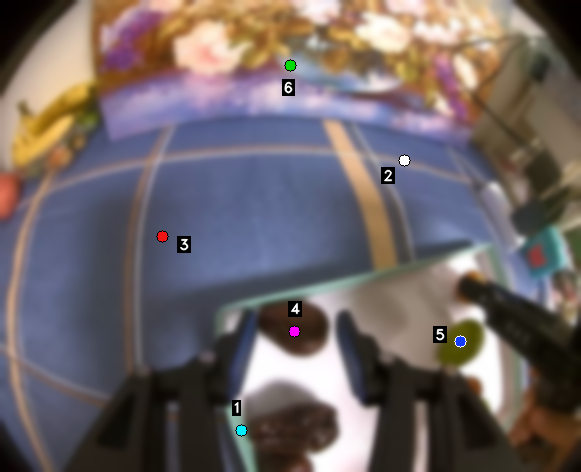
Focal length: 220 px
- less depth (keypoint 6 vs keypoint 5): keypoint 5
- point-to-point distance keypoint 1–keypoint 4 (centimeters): 7
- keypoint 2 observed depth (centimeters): 24
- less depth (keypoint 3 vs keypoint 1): keypoint 1
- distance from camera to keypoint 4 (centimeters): 11
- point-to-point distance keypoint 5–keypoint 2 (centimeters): 22
